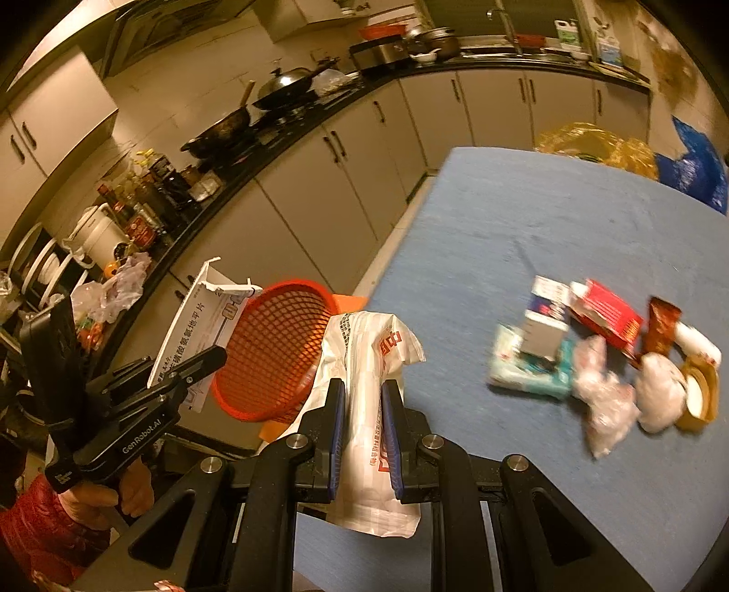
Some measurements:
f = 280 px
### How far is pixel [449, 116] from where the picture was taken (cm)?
around 125.8 cm

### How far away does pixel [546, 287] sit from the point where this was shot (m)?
around 0.214 m

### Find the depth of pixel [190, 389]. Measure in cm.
around 18.8 cm

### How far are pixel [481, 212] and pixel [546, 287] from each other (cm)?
around 17.8 cm

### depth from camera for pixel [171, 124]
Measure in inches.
around 32.2 in

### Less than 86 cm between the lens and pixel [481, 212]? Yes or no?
yes

